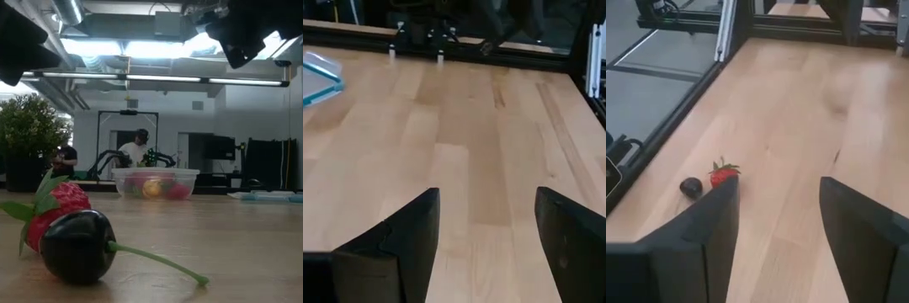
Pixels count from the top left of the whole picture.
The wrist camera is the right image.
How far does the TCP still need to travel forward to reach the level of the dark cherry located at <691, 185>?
0.180 metres.
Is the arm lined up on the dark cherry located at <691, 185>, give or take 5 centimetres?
No.
